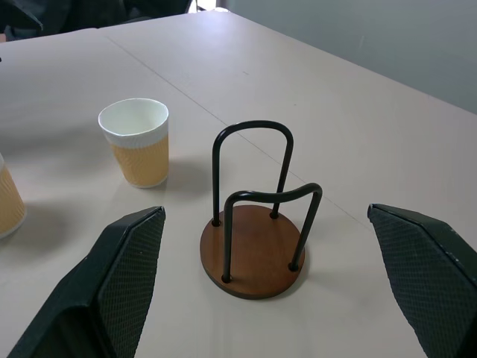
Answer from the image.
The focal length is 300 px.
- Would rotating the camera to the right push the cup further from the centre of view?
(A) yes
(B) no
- A
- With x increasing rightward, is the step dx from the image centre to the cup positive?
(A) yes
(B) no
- B
